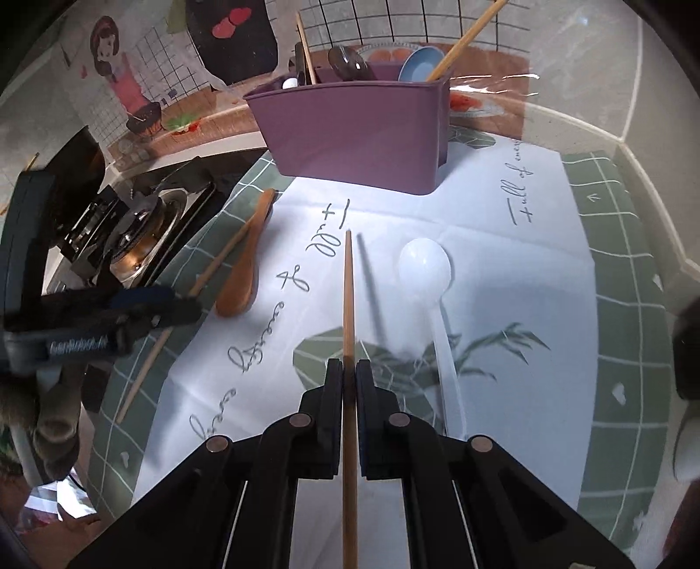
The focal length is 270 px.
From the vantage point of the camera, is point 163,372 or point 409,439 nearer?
point 409,439

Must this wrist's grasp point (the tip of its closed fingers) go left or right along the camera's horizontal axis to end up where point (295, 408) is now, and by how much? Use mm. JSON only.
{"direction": "left", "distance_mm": 33}

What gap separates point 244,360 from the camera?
17.5 centimetres

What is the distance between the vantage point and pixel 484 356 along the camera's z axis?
146 millimetres

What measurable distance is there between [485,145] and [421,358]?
0.257m

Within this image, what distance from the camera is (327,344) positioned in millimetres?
171

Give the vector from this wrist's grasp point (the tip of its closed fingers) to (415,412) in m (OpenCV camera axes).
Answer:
(0.036, 0.028, 0.010)

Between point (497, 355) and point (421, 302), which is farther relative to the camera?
point (421, 302)

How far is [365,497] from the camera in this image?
116mm

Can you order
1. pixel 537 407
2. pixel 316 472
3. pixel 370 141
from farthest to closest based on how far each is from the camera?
1. pixel 370 141
2. pixel 537 407
3. pixel 316 472

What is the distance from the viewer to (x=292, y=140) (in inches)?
8.95

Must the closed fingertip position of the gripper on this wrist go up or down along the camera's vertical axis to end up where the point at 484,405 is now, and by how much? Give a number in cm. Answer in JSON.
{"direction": "down", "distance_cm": 2.5}

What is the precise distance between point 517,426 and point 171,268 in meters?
0.301

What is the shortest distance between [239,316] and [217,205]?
0.163m

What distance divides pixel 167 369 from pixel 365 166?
0.791ft

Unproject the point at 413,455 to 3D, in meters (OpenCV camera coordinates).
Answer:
(0.017, 0.042, 0.062)

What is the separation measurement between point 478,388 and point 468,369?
1.4 centimetres

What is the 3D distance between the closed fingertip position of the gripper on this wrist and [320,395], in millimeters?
37

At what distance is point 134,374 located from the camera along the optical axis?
177 mm

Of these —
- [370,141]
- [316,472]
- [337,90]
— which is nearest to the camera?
[316,472]

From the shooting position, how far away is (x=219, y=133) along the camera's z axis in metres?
0.406

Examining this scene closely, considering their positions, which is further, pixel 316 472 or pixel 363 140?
pixel 363 140

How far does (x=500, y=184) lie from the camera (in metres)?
0.212

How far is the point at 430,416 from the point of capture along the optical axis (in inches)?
5.36

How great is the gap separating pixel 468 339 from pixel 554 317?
6.8 centimetres

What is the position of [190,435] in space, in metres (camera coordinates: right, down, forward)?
(-0.112, 0.097, 0.148)

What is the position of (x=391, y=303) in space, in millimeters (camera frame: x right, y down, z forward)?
(28, 4, 176)
